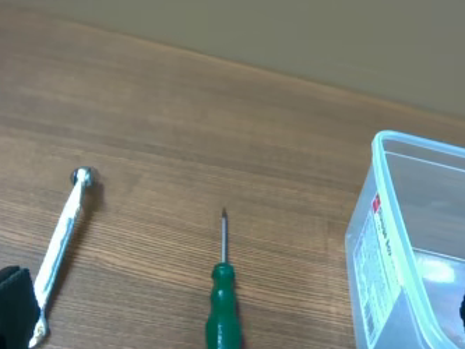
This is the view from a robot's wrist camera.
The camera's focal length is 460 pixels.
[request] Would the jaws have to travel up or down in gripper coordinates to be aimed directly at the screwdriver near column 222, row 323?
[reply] Down
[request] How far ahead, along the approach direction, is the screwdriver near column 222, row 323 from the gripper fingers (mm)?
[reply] 115 millimetres
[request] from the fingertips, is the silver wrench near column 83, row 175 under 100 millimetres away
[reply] No
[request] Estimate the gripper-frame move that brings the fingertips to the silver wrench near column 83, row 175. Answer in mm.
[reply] Left by 127 millimetres / down by 106 millimetres / forward by 213 millimetres
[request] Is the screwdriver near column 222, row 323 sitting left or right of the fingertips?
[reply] Left
